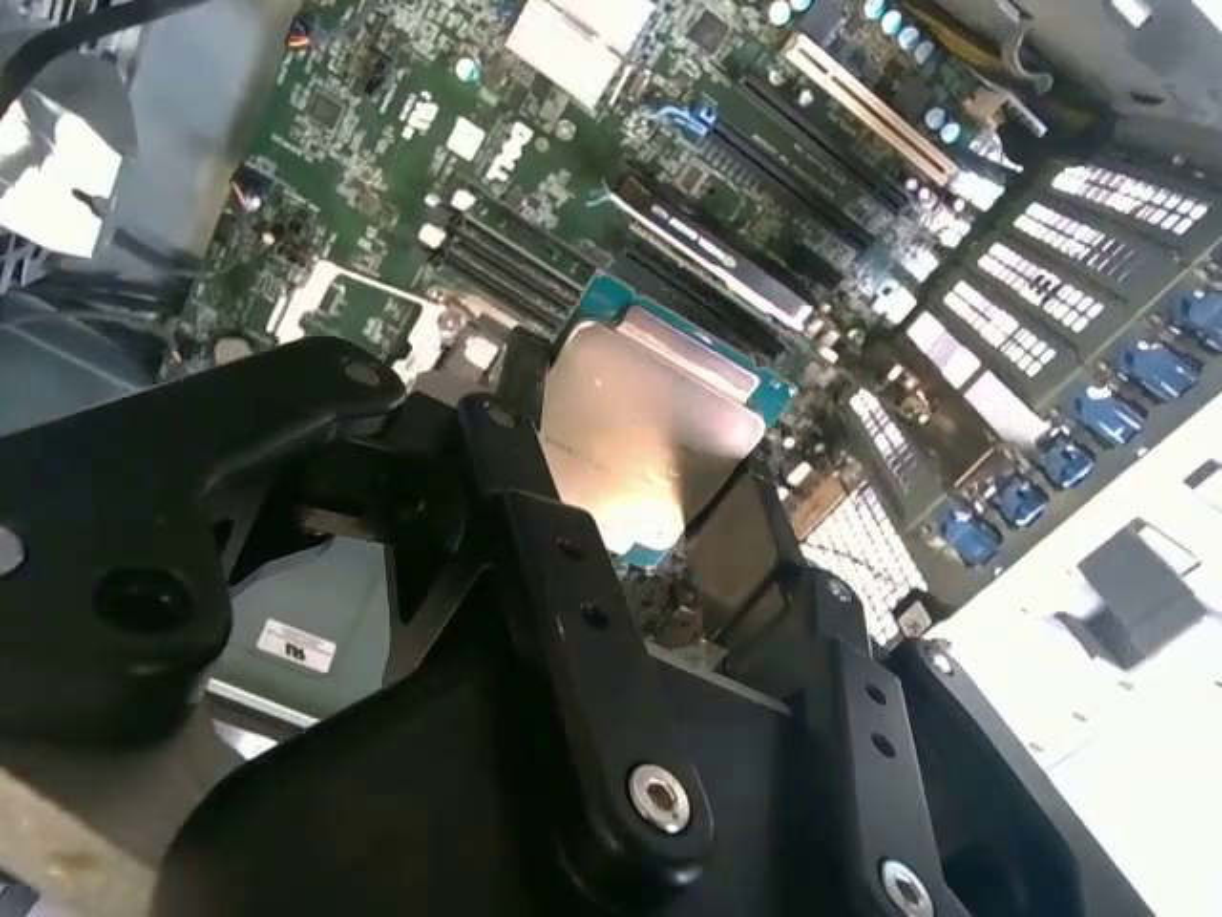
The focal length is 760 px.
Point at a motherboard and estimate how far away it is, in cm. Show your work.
Location: (464, 157)
Edge pixels: (233, 186), (956, 193)
Apparent size = √((956 - 233)² + (193 - 186)²) = 723 px
True size ≈ 31.0 cm
Depth = focal length · true size / apparent size = 760 · 31.0 / 723 = 32.6 cm
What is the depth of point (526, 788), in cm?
6.8
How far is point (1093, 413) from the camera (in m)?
0.250
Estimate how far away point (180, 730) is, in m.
0.061
